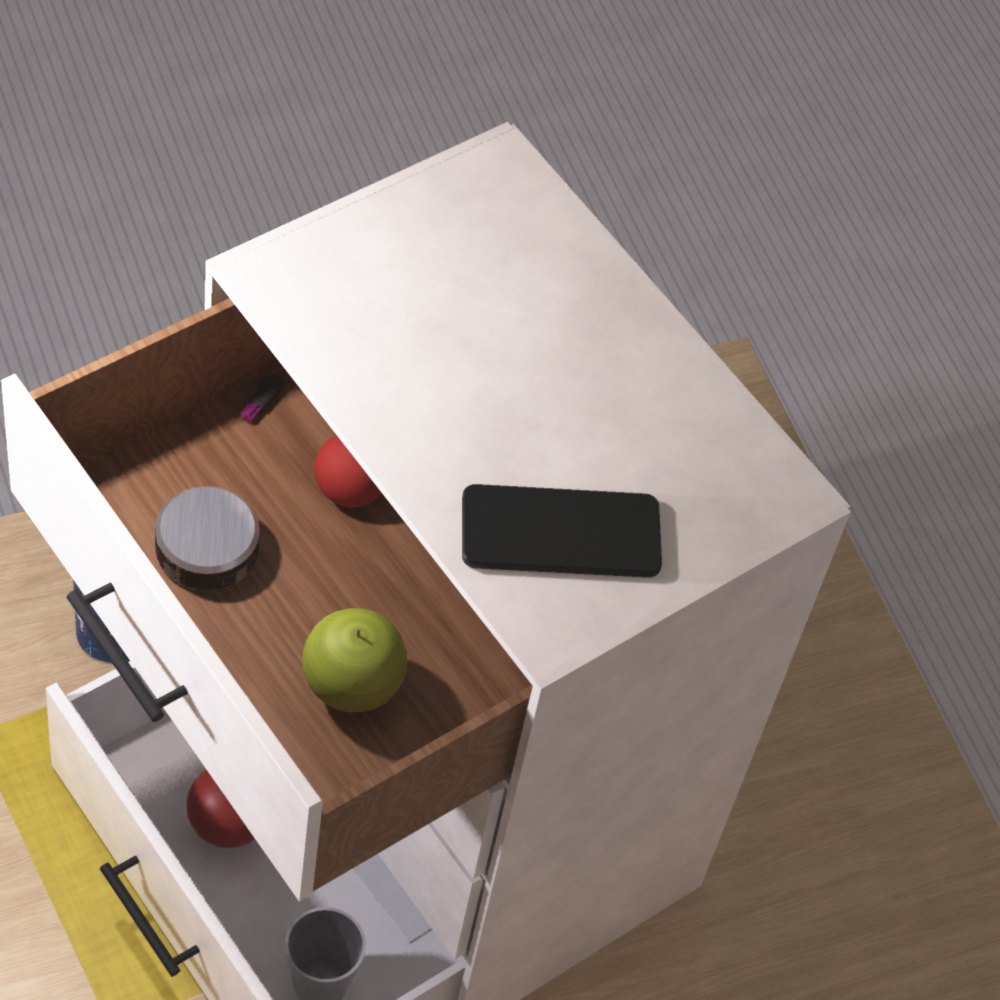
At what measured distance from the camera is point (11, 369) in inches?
142.94

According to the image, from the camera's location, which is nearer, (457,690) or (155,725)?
(457,690)

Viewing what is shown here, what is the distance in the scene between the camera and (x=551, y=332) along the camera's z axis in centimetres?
209.5

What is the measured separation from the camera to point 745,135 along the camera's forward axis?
4.03 meters

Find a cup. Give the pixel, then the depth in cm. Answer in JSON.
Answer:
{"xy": [324, 953], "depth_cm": 248.5}

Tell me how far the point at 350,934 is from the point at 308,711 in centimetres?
44.4

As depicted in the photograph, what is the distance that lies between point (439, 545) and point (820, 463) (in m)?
1.80

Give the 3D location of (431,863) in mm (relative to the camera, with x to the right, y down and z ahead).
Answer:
(-60, 318, 2261)

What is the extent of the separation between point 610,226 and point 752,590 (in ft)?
6.33

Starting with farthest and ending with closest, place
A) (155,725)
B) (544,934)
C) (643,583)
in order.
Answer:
(155,725) → (544,934) → (643,583)

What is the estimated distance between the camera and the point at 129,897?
2.42m

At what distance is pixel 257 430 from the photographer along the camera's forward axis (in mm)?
2212

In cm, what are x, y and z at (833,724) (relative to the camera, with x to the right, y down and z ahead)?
(35.1, 23.6, 271.6)

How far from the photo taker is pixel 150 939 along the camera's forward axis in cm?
239.9

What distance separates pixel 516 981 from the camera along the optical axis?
8.042 feet

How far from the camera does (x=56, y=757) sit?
254.6cm

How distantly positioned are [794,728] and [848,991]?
0.29m

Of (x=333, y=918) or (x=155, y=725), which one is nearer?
(x=333, y=918)
